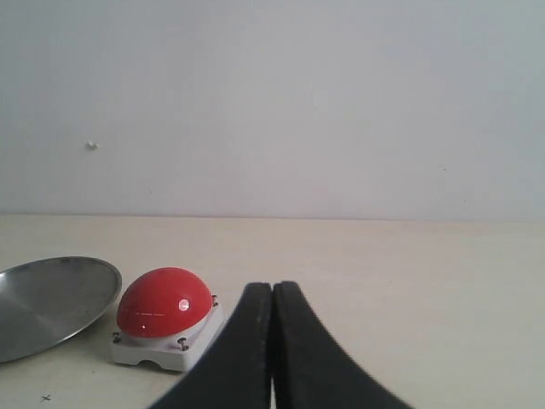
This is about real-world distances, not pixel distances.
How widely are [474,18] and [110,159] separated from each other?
22.47 inches

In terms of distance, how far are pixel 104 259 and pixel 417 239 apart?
0.440 meters

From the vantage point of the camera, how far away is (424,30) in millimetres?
585

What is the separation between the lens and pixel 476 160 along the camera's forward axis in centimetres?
64.4

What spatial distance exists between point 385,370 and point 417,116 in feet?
1.195

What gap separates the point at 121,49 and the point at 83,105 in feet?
0.373

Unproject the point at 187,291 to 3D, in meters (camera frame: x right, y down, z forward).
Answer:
(-0.081, 0.083, 0.436)

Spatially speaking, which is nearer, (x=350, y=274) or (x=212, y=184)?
(x=350, y=274)

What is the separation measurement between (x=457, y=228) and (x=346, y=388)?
2.103 feet

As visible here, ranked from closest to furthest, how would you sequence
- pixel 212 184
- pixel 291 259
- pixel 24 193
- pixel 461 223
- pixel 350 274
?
1. pixel 350 274
2. pixel 291 259
3. pixel 461 223
4. pixel 212 184
5. pixel 24 193

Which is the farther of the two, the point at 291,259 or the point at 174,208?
the point at 174,208

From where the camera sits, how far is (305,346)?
0.086 metres

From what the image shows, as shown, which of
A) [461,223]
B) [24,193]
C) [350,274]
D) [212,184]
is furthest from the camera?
[24,193]

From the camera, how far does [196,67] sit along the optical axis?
2.142 feet

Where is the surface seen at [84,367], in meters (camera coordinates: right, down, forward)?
(-0.178, 0.155, 0.437)

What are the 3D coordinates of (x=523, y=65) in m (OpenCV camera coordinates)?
(0.321, -0.178, 0.583)

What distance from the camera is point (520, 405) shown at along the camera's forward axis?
0.367 m

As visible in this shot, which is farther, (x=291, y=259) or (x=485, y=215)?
(x=485, y=215)

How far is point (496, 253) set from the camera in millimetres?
591

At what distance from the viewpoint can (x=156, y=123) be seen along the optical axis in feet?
2.300

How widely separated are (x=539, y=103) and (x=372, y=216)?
0.885 feet

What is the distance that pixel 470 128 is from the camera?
0.627 metres

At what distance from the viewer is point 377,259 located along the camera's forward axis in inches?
23.30
